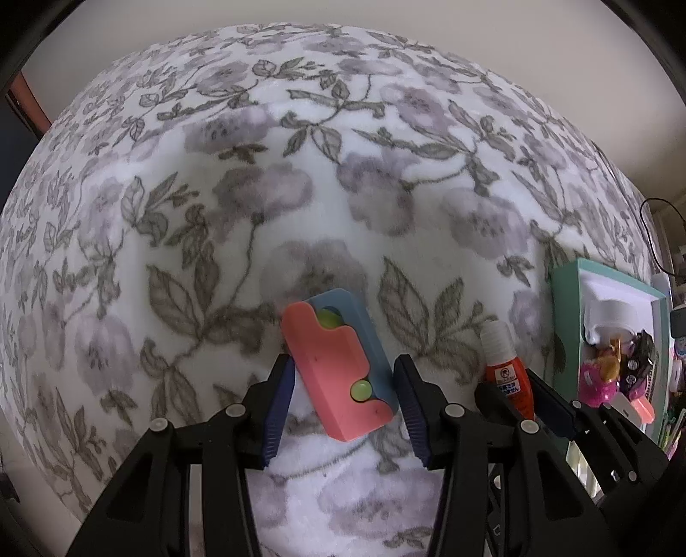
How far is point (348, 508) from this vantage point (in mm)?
116

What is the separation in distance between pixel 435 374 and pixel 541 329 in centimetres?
9.2

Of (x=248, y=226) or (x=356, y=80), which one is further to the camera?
(x=356, y=80)

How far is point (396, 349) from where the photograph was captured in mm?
139

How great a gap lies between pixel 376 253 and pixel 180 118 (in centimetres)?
22.4

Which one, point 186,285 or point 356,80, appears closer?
point 186,285

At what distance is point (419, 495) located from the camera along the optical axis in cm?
12.0

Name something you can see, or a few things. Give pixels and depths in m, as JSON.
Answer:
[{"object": "pink-and-blue block", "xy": [338, 368], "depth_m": 0.114}, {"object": "flowered blanket", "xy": [299, 180], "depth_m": 0.158}]

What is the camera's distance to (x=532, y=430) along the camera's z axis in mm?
60

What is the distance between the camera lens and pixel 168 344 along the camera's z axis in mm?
129

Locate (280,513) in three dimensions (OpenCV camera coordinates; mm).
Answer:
(-36, 129, 112)

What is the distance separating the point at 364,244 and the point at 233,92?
8.00 inches

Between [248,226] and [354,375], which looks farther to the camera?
[248,226]

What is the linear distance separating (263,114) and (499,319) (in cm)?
23.0

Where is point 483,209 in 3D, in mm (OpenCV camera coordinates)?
(102, -62, 163)

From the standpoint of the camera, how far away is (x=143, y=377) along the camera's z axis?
0.123 meters

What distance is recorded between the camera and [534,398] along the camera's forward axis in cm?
11.8

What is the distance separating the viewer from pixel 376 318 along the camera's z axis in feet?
0.465
